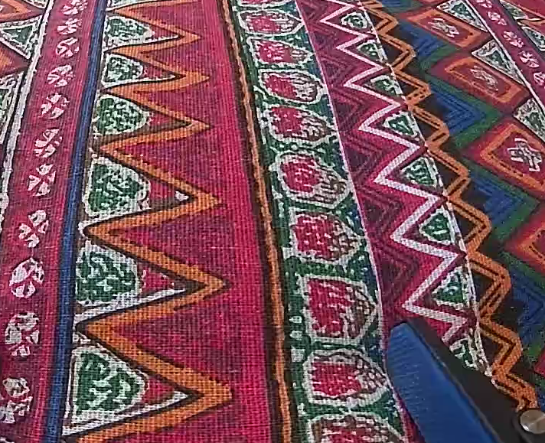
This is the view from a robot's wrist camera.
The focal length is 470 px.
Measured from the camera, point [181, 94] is 0.131 m away.
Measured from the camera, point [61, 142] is 0.115 m away.
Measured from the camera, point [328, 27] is 0.159 m away.
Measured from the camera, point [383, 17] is 0.170 m away.
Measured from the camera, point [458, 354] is 0.102 m away.
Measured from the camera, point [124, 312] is 0.095 m away.
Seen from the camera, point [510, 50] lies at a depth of 0.173 m.
